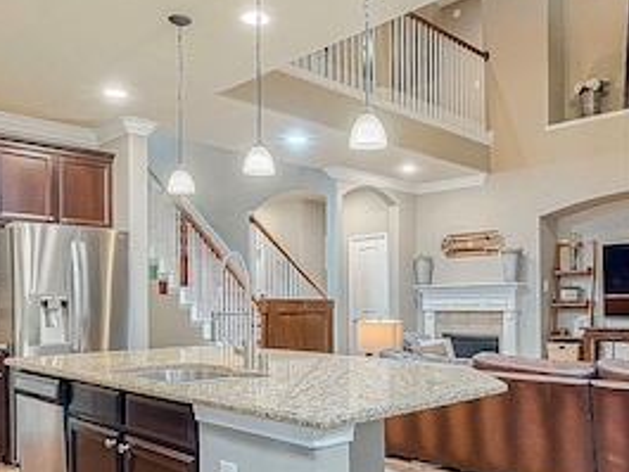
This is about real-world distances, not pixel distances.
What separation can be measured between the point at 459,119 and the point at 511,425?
451cm

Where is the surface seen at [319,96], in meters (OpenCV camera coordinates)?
(0.04, -1.17, 5.71)

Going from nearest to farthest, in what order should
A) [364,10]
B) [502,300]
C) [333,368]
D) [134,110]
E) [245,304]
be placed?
1. [333,368]
2. [364,10]
3. [134,110]
4. [245,304]
5. [502,300]

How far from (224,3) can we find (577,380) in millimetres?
2875

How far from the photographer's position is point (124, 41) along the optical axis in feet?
13.4

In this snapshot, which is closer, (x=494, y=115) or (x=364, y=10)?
(x=364, y=10)

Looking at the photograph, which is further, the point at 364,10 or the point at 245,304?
the point at 245,304

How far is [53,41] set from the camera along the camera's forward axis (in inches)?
160

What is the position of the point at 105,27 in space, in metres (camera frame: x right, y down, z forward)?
(-1.18, -1.18, 3.87)

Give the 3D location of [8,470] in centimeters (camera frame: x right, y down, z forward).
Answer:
(-214, 165, 475)

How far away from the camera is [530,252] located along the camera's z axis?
26.2ft

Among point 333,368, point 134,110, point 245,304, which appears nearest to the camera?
point 333,368

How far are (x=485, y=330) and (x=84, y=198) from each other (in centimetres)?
504

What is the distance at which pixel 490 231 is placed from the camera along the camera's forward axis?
8.30m

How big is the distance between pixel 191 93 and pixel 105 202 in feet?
4.63

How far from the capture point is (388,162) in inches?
299

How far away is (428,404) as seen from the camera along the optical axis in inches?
79.5

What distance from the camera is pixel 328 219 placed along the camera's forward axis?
7.96 meters

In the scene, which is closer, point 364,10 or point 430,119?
point 364,10

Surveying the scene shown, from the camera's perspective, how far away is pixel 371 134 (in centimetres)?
325

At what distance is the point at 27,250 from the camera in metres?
5.00

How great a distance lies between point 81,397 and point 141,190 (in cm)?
304

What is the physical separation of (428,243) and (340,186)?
5.45 feet
